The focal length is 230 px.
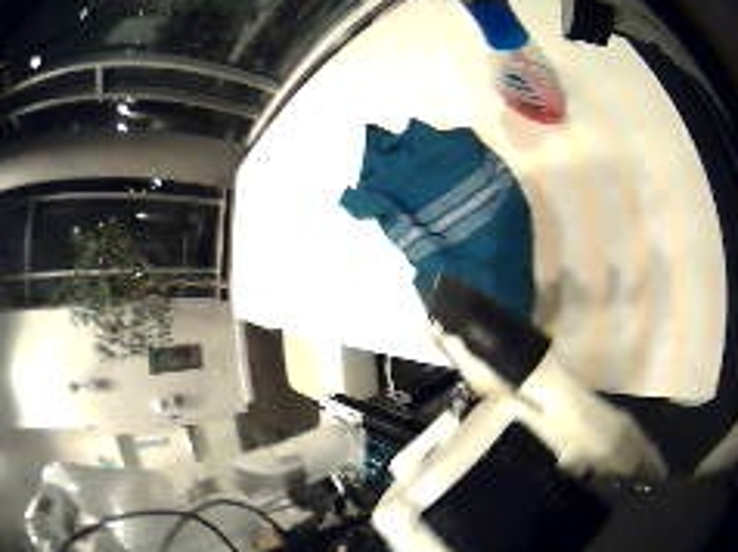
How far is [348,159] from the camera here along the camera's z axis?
0.575 metres

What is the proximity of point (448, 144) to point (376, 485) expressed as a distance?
62.2 centimetres

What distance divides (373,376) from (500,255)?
1.098m

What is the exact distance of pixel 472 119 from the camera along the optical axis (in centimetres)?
35.5

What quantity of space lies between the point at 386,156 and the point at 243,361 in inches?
132.43

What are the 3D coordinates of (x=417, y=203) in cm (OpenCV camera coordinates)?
(7.7, -11.7, 37.4)

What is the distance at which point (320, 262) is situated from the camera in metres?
0.630

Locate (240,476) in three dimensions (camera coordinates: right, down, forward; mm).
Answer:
(-199, 314, 257)

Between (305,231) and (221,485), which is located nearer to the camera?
(221,485)

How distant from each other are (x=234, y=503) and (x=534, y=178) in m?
0.526

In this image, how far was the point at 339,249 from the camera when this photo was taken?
1.890 feet

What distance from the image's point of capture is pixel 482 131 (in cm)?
34.5

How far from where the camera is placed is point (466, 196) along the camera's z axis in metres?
0.339

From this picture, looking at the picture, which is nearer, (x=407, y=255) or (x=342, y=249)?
(x=407, y=255)

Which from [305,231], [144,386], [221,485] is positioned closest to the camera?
[221,485]

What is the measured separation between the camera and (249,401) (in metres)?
2.923

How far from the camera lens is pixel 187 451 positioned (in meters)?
2.217

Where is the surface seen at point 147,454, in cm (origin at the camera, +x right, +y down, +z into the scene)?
(-307.2, 241.8, 178.6)

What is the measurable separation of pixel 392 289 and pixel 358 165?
0.314 m

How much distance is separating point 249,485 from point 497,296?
46.4cm

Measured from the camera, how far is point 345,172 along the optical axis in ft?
1.909

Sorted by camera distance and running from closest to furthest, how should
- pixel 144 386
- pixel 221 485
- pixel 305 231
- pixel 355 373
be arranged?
pixel 221 485
pixel 305 231
pixel 355 373
pixel 144 386
